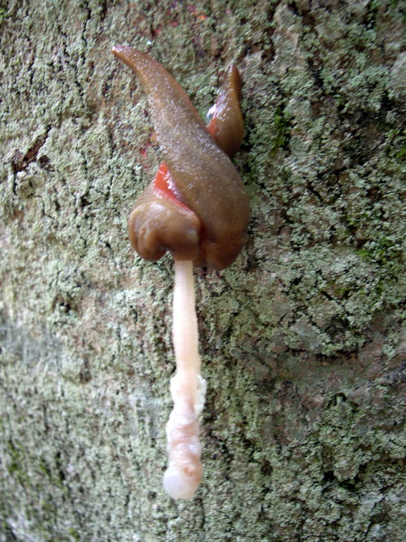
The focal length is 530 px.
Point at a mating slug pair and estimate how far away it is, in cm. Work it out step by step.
Pixel: (187, 232)
Edge pixels: (174, 79), (187, 496)
Size in pixels = √((187 − 174)² + (496 − 79)²) = 417 px
Actual size ≈ 13.0 cm
Depth = focal length × actual size ÷ size in pixels = 530 × 13.0 ÷ 417 = 16.5 cm
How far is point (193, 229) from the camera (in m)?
0.158
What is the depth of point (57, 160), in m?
0.205
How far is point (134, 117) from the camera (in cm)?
18.9
